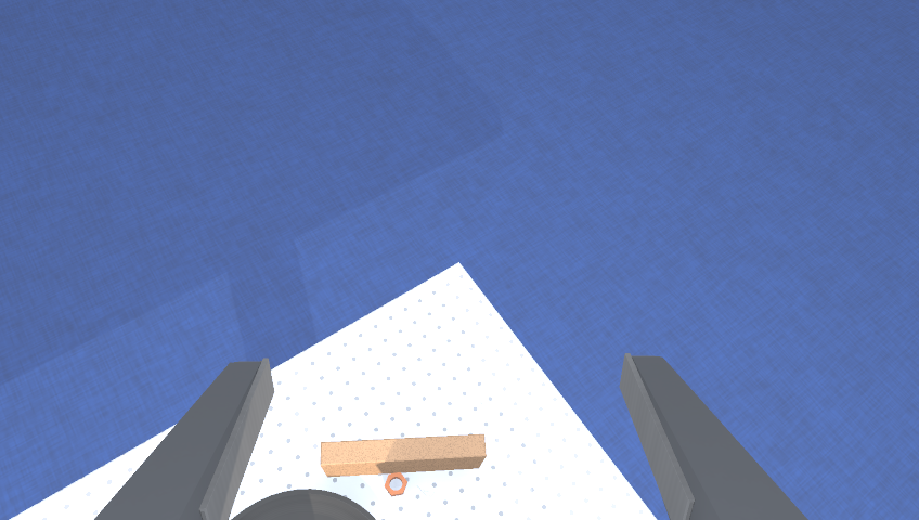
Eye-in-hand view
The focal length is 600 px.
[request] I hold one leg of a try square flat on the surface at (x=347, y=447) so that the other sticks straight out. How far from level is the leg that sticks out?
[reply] 89 degrees
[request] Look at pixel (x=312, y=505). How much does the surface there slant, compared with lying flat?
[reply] 27 degrees
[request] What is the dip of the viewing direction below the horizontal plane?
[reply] 61 degrees
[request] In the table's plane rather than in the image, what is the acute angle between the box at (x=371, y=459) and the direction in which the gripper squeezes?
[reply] 3 degrees
